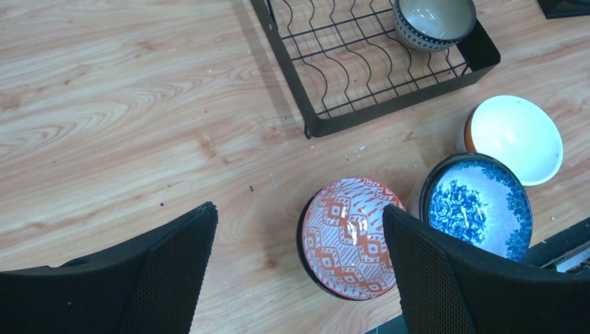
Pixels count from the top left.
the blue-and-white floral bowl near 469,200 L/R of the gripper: right
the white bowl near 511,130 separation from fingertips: 382 mm
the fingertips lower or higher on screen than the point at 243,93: lower
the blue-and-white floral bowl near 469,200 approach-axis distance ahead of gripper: 119 mm
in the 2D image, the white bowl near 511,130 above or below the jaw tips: above
